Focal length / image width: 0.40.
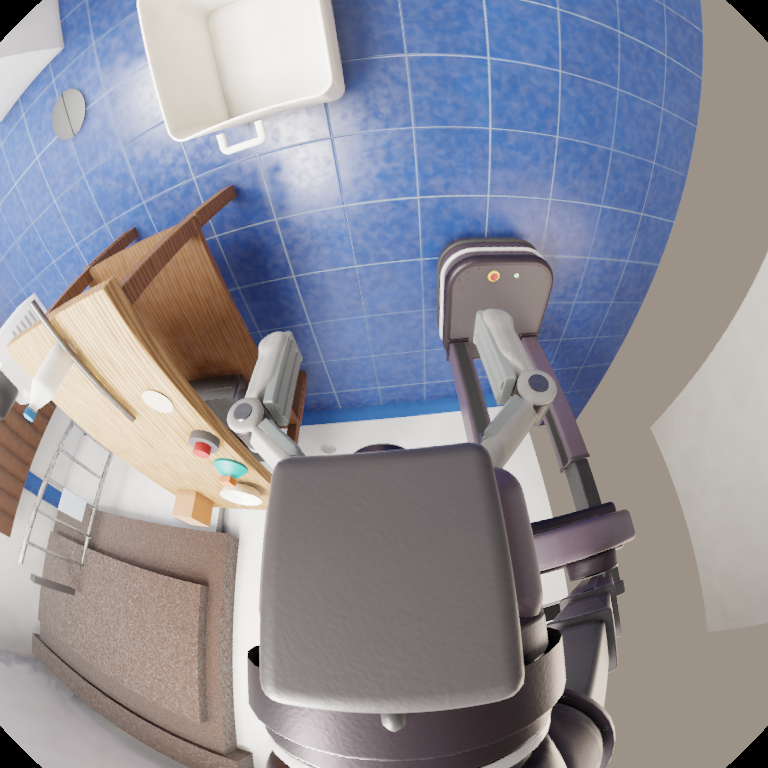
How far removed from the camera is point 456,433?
6.516 ft

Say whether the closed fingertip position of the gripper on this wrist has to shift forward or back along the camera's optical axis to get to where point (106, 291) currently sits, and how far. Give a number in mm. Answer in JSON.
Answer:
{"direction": "forward", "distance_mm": 298}

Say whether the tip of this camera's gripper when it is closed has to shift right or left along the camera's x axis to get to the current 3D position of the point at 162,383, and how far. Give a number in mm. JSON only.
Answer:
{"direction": "left", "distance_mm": 546}

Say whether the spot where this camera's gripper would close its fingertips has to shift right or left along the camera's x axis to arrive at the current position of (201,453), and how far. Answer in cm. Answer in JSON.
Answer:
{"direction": "left", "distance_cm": 54.0}

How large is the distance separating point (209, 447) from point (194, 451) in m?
0.049

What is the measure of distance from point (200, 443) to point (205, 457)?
5.2cm

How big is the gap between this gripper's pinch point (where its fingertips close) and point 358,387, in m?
1.920

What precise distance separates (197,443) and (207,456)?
5.0 centimetres

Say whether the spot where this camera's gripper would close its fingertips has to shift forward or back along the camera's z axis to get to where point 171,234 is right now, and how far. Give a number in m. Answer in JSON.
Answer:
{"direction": "forward", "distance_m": 0.539}

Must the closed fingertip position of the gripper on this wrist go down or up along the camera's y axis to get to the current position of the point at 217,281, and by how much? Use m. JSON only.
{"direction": "up", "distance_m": 0.334}

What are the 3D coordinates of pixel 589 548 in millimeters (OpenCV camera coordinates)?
(471, 377, 531)

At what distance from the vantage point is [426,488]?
1.46 inches

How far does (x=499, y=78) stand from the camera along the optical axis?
0.677 meters

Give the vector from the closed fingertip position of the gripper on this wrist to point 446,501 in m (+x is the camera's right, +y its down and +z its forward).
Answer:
(0.007, 0.034, -0.083)

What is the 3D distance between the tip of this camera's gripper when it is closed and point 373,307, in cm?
146.5

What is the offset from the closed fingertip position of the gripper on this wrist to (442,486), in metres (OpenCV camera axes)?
(0.007, 0.033, -0.082)

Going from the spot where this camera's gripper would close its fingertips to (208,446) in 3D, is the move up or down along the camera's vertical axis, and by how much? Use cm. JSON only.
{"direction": "down", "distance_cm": 20.5}

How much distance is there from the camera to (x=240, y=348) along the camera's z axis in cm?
117.9

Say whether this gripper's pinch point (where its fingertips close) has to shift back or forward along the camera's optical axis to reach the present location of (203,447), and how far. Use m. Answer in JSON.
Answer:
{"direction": "forward", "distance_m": 0.671}

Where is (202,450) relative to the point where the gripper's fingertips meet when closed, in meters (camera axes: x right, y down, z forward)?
(-0.529, 0.214, 0.664)
